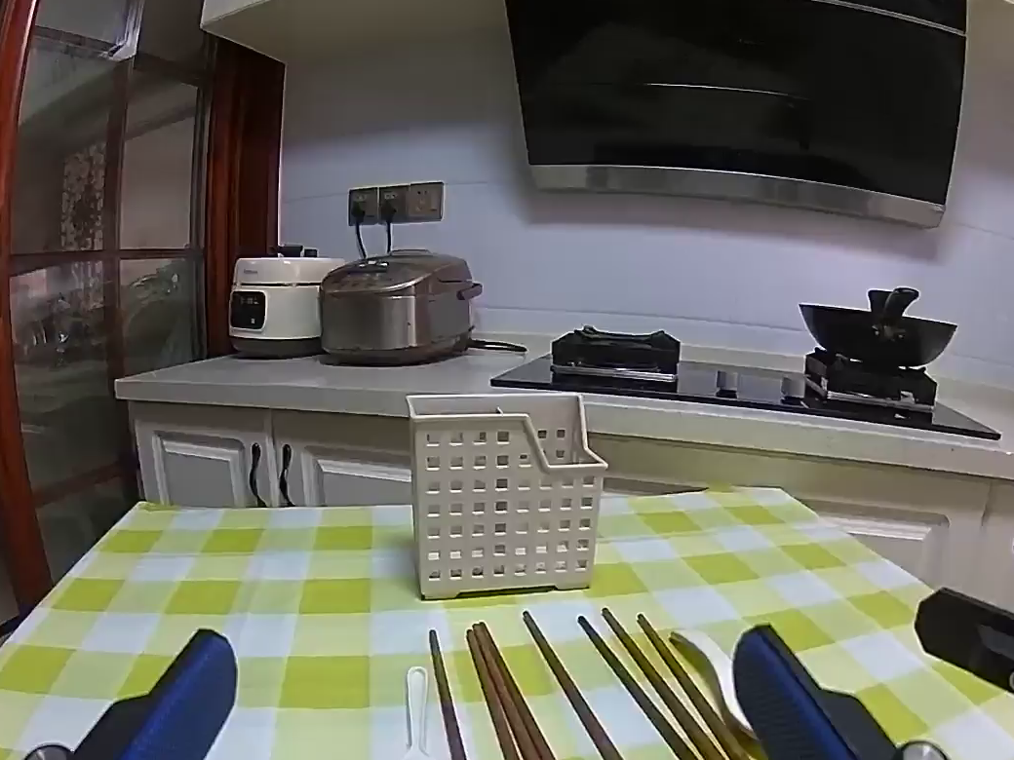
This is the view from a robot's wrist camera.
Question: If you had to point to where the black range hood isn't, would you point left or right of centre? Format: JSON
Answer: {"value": "left"}

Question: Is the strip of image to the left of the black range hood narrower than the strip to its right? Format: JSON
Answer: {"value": "no"}

